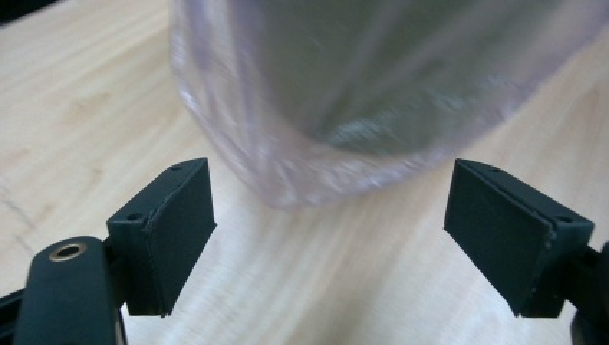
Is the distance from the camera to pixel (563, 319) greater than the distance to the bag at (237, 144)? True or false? false
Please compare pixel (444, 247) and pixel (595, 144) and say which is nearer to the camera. pixel (444, 247)
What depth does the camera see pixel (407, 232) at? about 16.7 cm
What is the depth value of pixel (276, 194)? about 18.4 cm
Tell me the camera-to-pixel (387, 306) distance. about 14.7 cm
